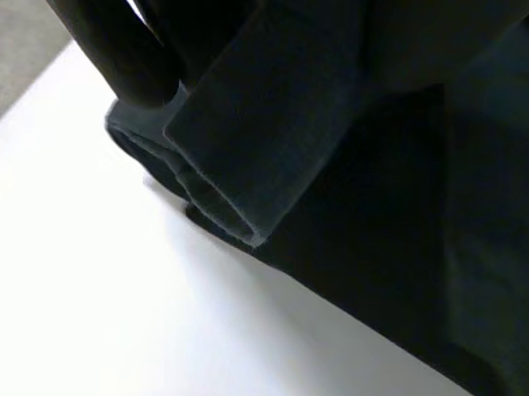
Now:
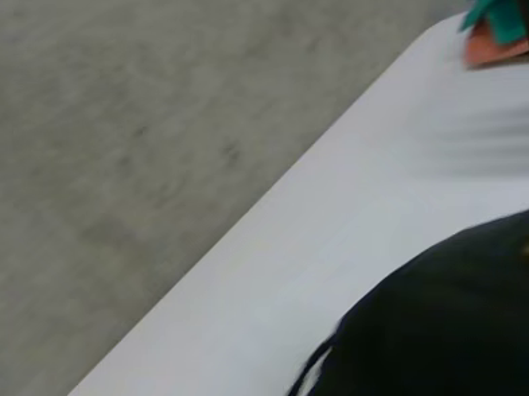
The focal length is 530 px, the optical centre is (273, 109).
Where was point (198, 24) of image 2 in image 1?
out of view
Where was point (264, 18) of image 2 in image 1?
out of view
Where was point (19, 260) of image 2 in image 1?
out of view
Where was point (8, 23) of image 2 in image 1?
out of view
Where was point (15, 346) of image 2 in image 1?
out of view
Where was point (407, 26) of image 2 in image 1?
out of view
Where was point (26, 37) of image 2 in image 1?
out of view
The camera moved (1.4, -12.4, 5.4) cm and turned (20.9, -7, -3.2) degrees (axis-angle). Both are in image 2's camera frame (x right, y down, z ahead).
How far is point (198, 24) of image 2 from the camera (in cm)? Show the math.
Match in image 1: out of view, so can't triangulate
Depth ≈ 68.5 cm
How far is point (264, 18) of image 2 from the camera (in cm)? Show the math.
Match in image 1: out of view, so can't triangulate
Depth ≈ 73.8 cm
